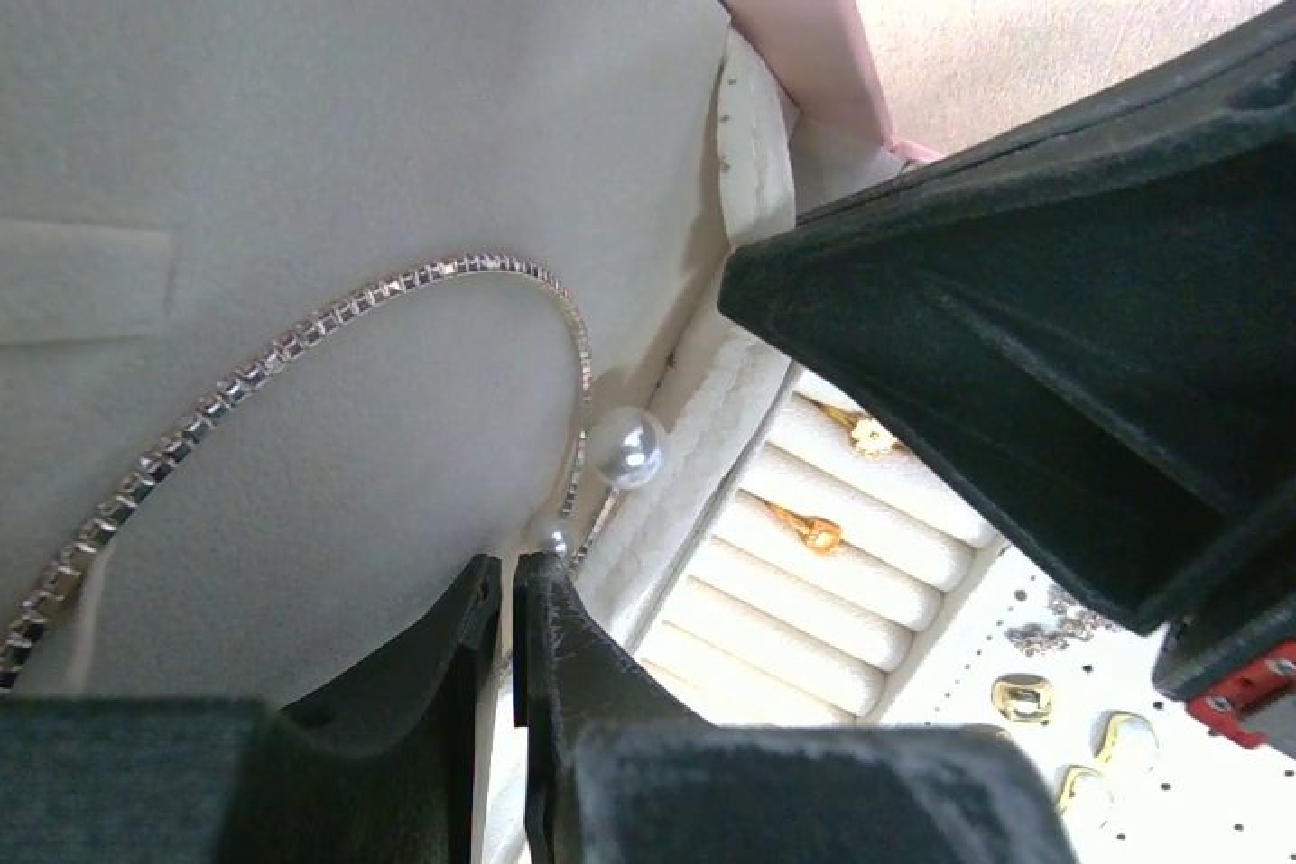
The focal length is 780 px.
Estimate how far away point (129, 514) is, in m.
0.07
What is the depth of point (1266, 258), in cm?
8.2
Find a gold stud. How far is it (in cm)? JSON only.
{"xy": [1024, 691], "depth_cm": 17.8}
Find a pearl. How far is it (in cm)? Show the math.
Pixel: (625, 439)
Edge pixels: (600, 474), (656, 418)
Apparent span = √((656 − 600)² + (474 − 418)²) = 79 px
Physical span ≈ 1.6 cm
Depth = focal length × physical span ÷ apparent span = 780 × 1.6 ÷ 79 = 15.8 cm
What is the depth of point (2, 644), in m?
0.06
